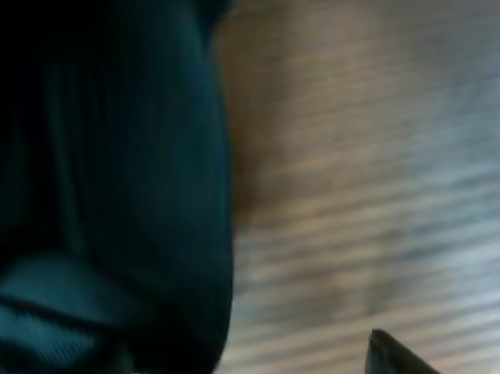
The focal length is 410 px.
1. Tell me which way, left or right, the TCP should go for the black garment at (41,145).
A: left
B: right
A
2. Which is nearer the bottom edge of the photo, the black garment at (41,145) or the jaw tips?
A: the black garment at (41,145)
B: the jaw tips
B
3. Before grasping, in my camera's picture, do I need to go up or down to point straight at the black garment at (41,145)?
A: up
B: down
A
